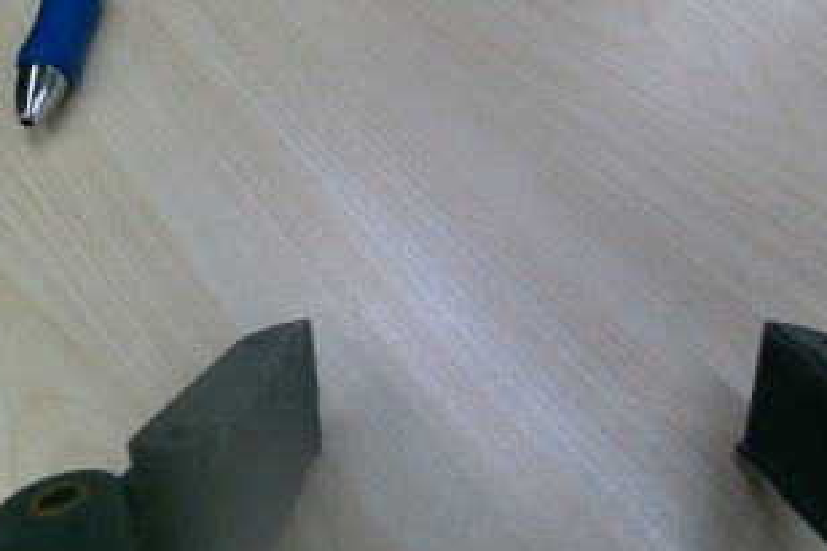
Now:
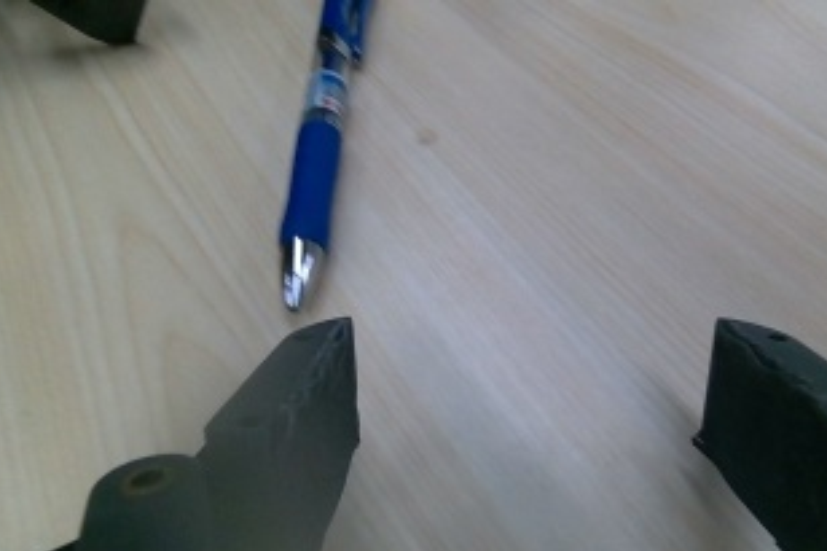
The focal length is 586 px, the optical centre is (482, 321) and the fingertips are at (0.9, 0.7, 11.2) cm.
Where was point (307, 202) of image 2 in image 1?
[53, 29]
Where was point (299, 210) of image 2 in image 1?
[43, 35]
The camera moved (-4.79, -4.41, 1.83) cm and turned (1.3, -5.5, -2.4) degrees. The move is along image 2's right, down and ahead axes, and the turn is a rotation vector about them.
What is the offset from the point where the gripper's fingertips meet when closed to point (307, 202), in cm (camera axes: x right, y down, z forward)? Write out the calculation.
In image 1: (53, 29)
Lens distortion: small
With the camera's turn undone = (53, 29) rotated by (-1.3, 5.5, 2.4) degrees = (149, 47)
Shift in x = 149 − 307 = -158 px
Pixels from centre = 149 − 482 = -333 px
Depth = (focal length × move right − pixels from centre × move ahead) ÷ shift = (586 × (-4.79) − (-333) × 1.83) ÷ (-158) = (-2806.94 − (-609.39)) ÷ (-158) = -2197.55 ÷ (-158) = 13.9 cm
Right of the camera = (x − centre x) × depth ÷ focal length = (307 − 482) × 13.9 ÷ 586 = -4.2 cm
Down from the camera = (y − centre y) × depth ÷ focal length = (202 − 321) × 13.9 ÷ 586 = -2.8 cm
From the fingertips = (right, down, depth) − fingertips = (-4.2, -2.8, 13.9) − (0.9, 0.7, 11.2) = (-5.1, -3.5, 2.7) cm
Is that point where the fingertips would close? no
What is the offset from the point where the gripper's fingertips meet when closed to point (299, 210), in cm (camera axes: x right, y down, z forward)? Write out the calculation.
In image 1: (43, 35)
Lens distortion: small
With the camera's turn undone = (43, 35) rotated by (-1.3, 5.5, 2.4) degrees = (140, 53)
Shift in x = 140 − 299 = -159 px
Pixels from centre = 140 − 482 = -342 px
Depth = (focal length × move right − pixels from centre × move ahead) ÷ shift = (586 × (-4.79) − (-342) × 1.83) ÷ (-159) = (-2806.94 − (-625.86)) ÷ (-159) = -2181.08 ÷ (-159) = 13.7 cm
Right of the camera = (x − centre x) × depth ÷ focal length = (299 − 482) × 13.7 ÷ 586 = -4.3 cm
Down from the camera = (y − centre y) × depth ÷ focal length = (210 − 321) × 13.7 ÷ 586 = -2.6 cm
From the fingertips = (right, down, depth) − fingertips = (-4.3, -2.6, 13.7) − (0.9, 0.7, 11.2) = (-5.2, -3.3, 2.5) cm
Is that point where the fingertips would close? no
